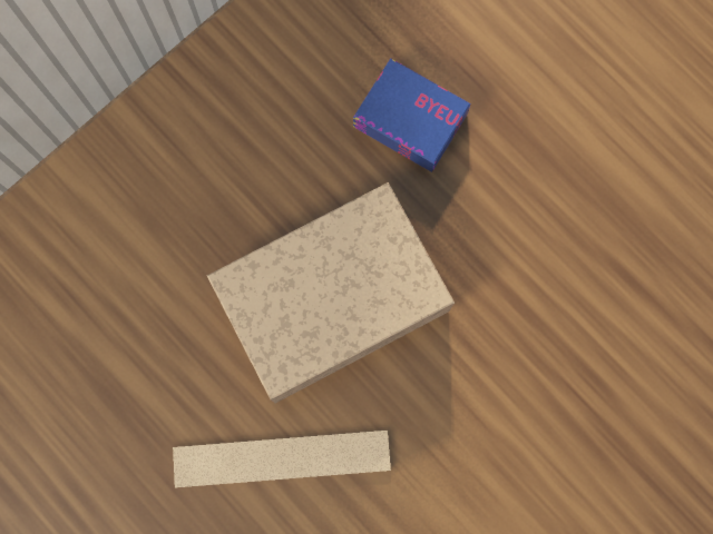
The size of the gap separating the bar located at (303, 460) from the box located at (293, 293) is 0.02 meters.
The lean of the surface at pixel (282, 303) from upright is 90 deg.
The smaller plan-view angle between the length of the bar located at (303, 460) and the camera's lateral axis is 5 deg.
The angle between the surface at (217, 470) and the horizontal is 0 deg.
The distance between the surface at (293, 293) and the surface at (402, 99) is 0.12 meters.
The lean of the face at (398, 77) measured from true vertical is 90 deg.
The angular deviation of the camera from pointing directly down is 10 deg.
